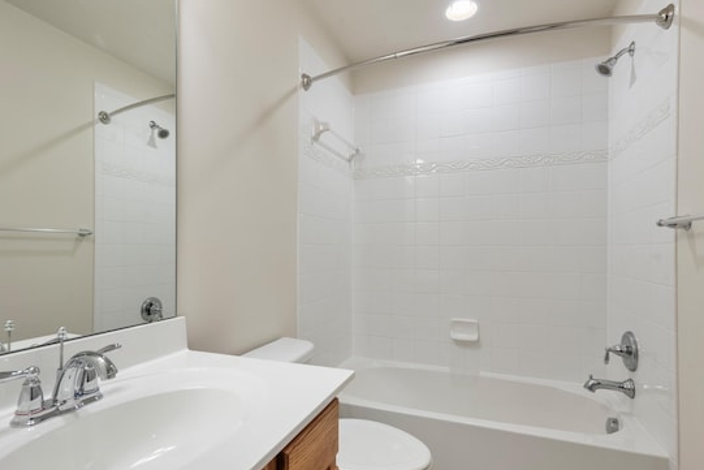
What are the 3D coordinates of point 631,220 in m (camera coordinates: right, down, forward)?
(1.33, -0.06, 1.67)

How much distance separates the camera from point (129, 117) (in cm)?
95

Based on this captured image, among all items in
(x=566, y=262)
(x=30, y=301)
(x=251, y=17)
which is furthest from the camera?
(x=566, y=262)

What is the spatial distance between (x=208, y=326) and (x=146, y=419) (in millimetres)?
462

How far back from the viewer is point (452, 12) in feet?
6.43

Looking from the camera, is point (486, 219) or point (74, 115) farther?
point (486, 219)

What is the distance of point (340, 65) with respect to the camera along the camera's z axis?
2340 millimetres

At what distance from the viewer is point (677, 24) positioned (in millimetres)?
1332

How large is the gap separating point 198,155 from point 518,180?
6.01 ft

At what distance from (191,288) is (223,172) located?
44 centimetres

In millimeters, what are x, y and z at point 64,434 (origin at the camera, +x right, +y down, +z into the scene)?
(-513, 355, 582)

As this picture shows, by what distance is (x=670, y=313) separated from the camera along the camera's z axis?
130cm

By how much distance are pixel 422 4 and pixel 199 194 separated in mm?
1587

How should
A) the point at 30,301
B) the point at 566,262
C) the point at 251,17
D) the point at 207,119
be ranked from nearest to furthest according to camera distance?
the point at 30,301 < the point at 207,119 < the point at 251,17 < the point at 566,262

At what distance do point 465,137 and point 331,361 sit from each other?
65.7 inches

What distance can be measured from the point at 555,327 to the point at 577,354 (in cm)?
19

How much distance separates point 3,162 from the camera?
69 centimetres

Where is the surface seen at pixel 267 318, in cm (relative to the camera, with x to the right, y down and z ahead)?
(-38, 37, 149)

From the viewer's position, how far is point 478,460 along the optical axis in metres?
1.50

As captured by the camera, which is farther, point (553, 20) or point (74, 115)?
point (553, 20)

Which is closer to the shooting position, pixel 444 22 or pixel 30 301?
pixel 30 301

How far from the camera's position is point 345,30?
2129 millimetres

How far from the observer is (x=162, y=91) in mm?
1054
